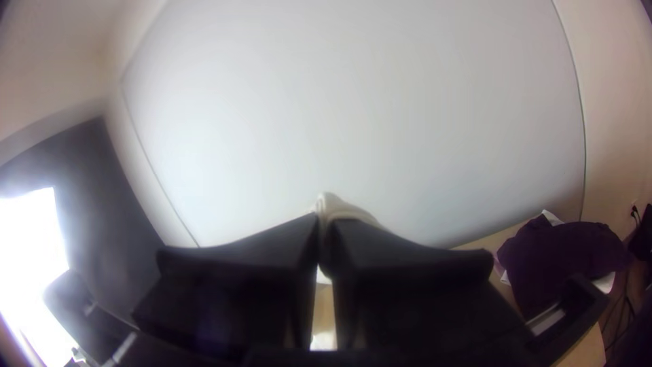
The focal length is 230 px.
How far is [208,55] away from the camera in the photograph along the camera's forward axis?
2.290 ft

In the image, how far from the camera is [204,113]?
2.594 feet

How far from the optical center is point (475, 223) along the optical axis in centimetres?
61.0

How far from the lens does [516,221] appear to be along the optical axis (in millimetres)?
558

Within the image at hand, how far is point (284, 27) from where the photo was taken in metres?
0.59

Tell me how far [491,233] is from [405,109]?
509mm

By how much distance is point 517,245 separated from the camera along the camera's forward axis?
0.31 meters

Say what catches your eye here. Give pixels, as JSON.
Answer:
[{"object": "t-shirt", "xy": [336, 207]}]

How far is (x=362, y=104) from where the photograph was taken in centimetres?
60.3

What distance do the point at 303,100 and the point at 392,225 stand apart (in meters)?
0.47

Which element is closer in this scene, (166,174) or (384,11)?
(384,11)

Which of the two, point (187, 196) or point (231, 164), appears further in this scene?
point (187, 196)

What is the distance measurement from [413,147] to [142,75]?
1.26 meters

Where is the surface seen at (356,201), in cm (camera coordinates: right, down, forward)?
(9.2, 14.1, 71.1)

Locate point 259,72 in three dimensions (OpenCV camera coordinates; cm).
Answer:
(-20.4, -25.5, 66.2)

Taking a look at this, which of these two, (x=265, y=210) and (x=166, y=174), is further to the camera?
(x=166, y=174)

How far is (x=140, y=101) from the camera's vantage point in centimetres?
93.3

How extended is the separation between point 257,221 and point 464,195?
2.522 ft
